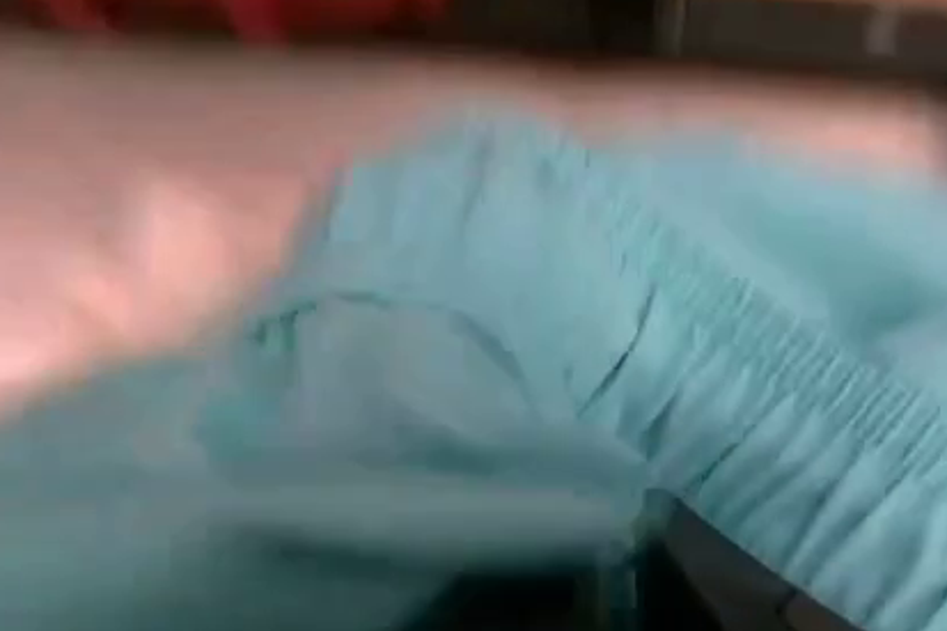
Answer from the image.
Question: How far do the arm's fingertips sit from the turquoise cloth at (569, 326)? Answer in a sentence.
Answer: Right now, the turquoise cloth at (569, 326) is 4.5 cm from the gripper tips.

